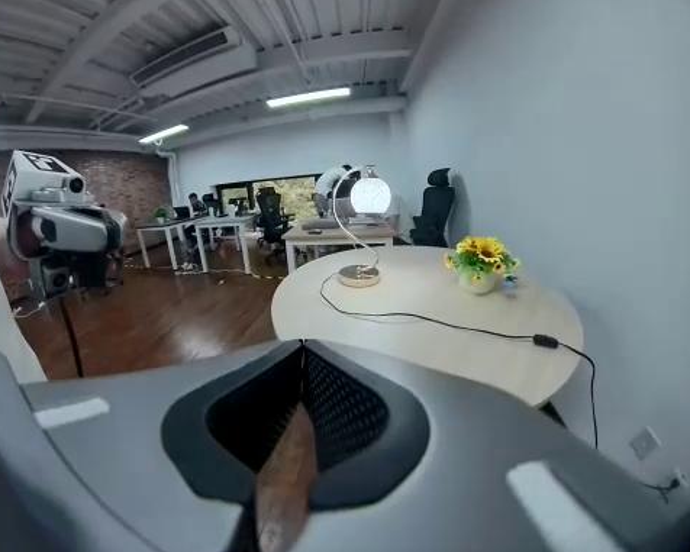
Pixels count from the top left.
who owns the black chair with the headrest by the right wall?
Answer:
Can't tell who owns that chair from the photo.
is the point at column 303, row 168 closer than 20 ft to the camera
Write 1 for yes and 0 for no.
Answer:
1
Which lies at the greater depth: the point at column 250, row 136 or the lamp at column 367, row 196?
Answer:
the point at column 250, row 136
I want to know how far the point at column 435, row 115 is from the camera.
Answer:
6.3 ft
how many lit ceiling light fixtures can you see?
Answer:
There are two lit ceiling light fixtures.
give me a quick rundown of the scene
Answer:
It's an office with a dark wood floor, a brick wall at the far left and desks with chairs toward the back. A rounded pale table in front holds a glowing globe lamp and a pot of yellow flowers. Part of a white and grey robotic device is at the left, and the gripper fills the bottom of the view.
